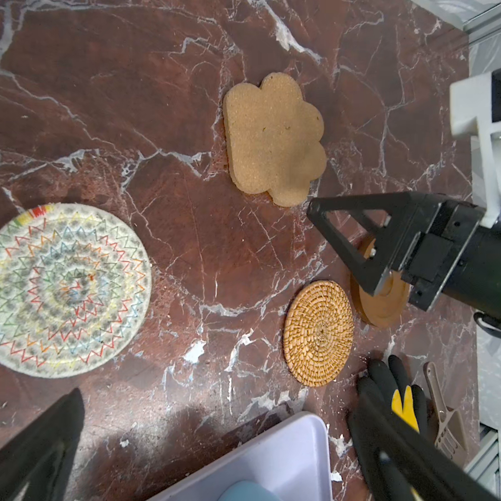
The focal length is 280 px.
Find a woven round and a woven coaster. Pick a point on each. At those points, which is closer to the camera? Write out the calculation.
Woven round: at (317, 332), depth ~ 30.2 cm
Woven coaster: at (59, 280), depth ~ 18.1 cm
Comparison: 18.1 < 30.2
Closer: woven coaster
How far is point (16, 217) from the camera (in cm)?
17.0
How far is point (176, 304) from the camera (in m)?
0.227
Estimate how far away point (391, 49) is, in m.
0.372
